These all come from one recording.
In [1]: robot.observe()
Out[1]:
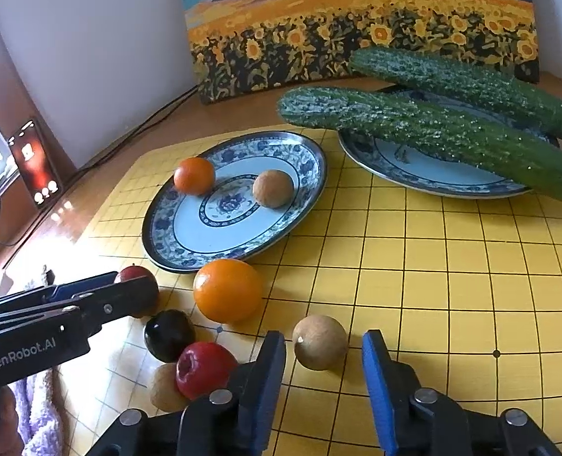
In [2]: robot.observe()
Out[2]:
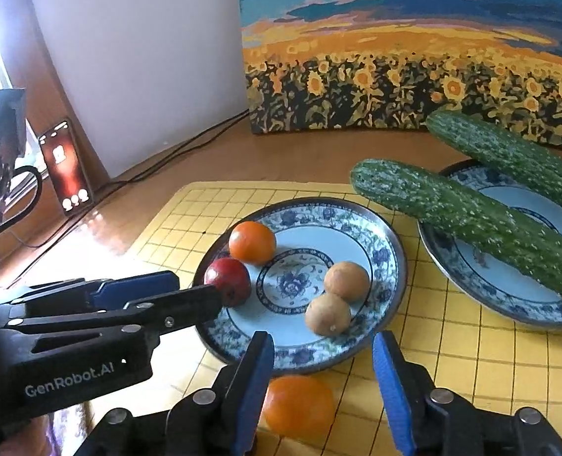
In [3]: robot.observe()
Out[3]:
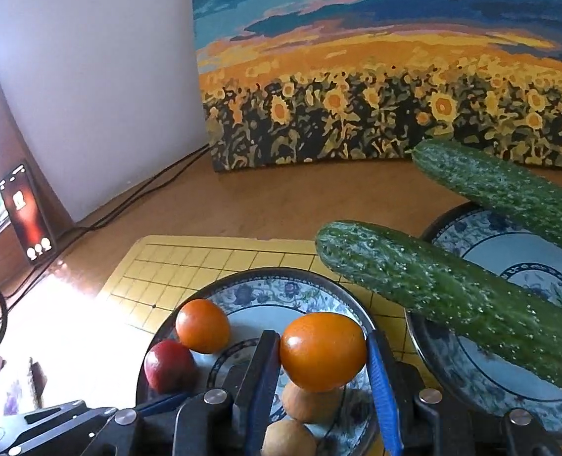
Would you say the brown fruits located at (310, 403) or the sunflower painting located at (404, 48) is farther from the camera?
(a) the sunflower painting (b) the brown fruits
(a)
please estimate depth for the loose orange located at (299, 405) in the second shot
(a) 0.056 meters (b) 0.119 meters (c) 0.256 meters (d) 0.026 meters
(b)
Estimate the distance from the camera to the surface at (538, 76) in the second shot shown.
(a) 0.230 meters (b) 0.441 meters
(a)
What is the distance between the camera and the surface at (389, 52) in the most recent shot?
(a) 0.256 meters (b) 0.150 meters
(a)
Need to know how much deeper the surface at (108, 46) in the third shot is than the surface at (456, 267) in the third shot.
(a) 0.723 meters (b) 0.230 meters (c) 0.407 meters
(b)
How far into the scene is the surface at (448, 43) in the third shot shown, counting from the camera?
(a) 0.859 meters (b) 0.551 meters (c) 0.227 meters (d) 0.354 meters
(c)
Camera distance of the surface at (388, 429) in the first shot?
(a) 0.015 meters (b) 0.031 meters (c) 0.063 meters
(c)
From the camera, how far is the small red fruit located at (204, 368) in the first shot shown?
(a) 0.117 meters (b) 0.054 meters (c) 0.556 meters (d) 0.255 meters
(a)
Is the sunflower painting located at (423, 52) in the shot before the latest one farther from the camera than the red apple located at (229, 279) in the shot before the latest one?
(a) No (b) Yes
(b)
